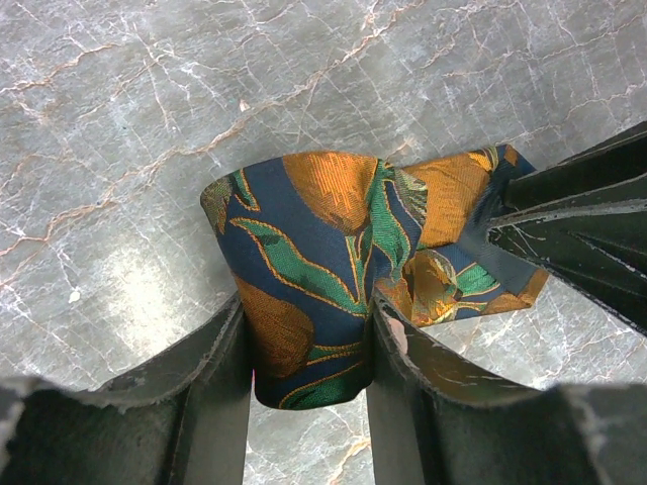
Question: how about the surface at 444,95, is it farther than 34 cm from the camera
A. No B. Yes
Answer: A.

